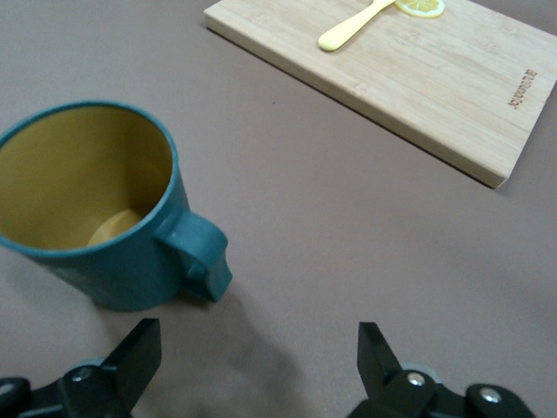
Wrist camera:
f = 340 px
Input: If you had to nudge the dark teal cup out of the gripper's reach, which direction, left or right, in the camera frame would you nudge it?
Output: Left.
Input: Nudging the dark teal cup so it sits nearer the image's vertical centre line means moving it which way, right or left?
Output: Right.
